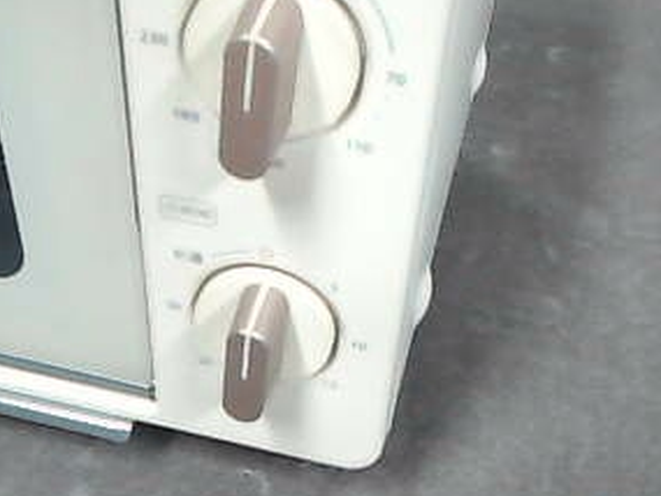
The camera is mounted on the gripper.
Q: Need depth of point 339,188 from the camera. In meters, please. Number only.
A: 0.223
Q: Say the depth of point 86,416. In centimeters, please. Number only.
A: 29.7
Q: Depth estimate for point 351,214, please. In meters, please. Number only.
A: 0.227
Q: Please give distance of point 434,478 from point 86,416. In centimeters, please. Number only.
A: 10.7
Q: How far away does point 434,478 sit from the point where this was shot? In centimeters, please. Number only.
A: 31.8
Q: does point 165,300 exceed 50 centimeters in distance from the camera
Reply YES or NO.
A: NO
